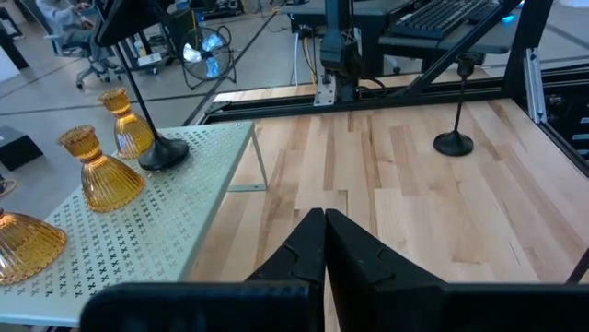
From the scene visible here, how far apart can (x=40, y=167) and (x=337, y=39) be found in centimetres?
293.1

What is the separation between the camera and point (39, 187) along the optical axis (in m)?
2.251

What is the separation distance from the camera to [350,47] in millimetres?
644

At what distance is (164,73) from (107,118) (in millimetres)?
1127

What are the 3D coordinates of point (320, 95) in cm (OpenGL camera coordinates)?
(6.1, 18.9, -77.1)

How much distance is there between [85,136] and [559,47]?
375.4 centimetres

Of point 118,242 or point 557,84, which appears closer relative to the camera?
point 118,242

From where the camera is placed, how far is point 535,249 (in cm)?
37.3

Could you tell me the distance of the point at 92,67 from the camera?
4.032 metres

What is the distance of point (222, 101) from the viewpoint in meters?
0.853

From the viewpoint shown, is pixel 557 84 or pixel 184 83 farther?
pixel 184 83

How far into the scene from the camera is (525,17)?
0.556m

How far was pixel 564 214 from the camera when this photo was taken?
1.331 feet

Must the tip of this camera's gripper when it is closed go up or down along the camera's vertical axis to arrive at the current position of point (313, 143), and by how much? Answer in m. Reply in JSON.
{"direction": "up", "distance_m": 0.074}

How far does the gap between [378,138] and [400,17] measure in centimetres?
53.7

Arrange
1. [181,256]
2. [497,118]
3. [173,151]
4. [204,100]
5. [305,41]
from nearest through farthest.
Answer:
1. [181,256]
2. [173,151]
3. [497,118]
4. [305,41]
5. [204,100]

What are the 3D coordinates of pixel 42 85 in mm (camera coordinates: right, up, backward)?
(-3673, 1202, -4255)

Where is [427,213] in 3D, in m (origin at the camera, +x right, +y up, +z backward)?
(0.196, -0.067, -0.447)

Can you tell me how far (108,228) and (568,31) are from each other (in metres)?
4.193

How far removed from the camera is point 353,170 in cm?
55.4

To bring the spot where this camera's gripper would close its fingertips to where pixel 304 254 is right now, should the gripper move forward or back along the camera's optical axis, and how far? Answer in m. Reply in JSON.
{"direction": "back", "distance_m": 0.039}

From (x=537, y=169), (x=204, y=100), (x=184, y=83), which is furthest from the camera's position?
(x=184, y=83)

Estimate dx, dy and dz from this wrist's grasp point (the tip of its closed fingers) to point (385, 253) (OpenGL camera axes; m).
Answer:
(0.011, -0.001, 0.038)

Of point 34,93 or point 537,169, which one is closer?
point 537,169

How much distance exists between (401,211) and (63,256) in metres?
0.431

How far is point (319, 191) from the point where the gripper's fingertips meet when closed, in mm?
415

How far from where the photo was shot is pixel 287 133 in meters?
0.693
